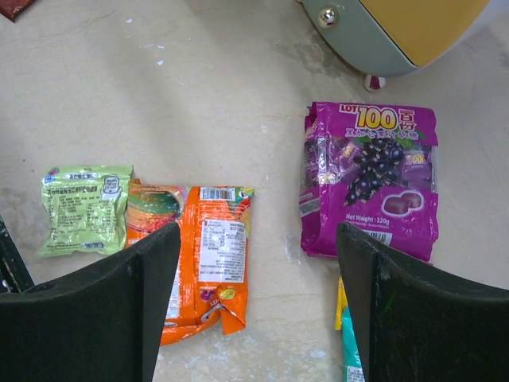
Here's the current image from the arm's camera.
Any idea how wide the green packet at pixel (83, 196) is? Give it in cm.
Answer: 7.5 cm
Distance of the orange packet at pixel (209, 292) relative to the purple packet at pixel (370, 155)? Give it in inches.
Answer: 7.9 in
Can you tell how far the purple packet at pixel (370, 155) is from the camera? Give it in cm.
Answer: 30.0 cm
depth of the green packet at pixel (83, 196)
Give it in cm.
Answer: 32.4 cm
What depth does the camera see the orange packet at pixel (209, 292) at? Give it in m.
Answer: 0.291 m
